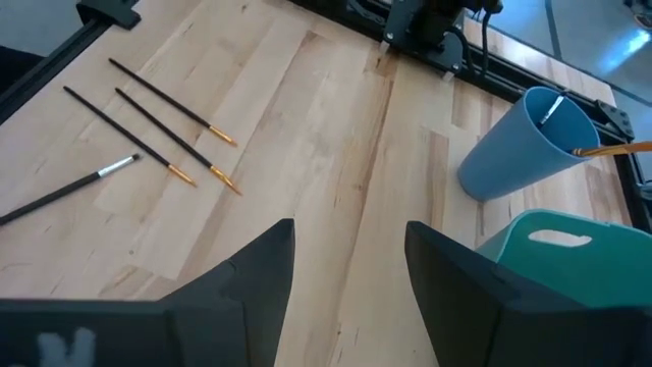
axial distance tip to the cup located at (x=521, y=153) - 212 millimetres.
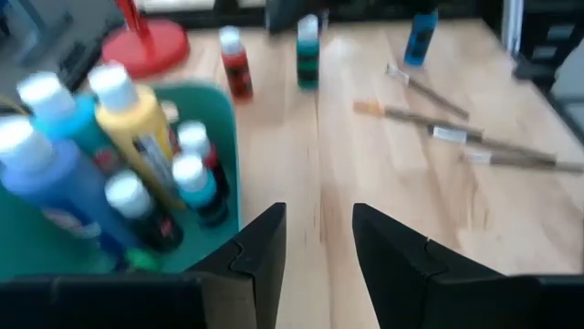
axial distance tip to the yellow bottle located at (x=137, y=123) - 131 millimetres.
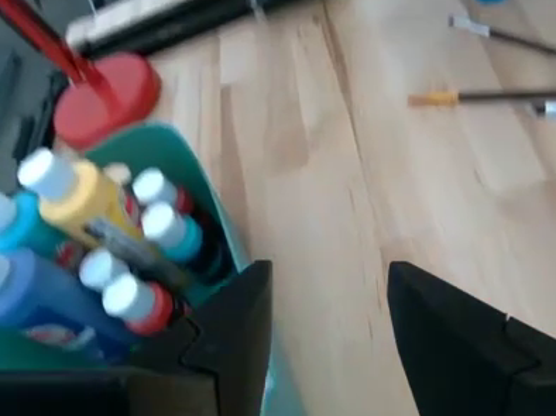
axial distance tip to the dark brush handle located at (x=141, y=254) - 215 millimetres.
